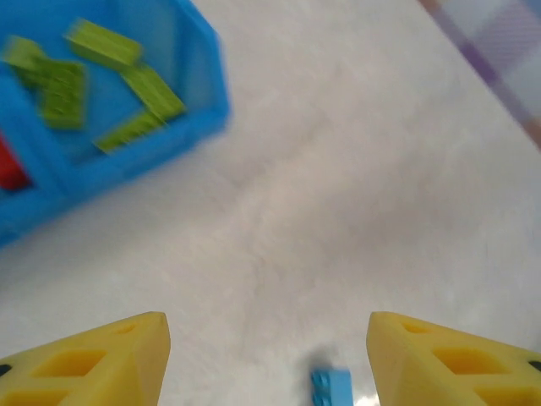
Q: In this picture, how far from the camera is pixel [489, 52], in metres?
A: 0.574 metres
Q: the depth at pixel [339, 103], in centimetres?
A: 42.5 centimetres
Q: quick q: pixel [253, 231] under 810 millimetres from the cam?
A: yes
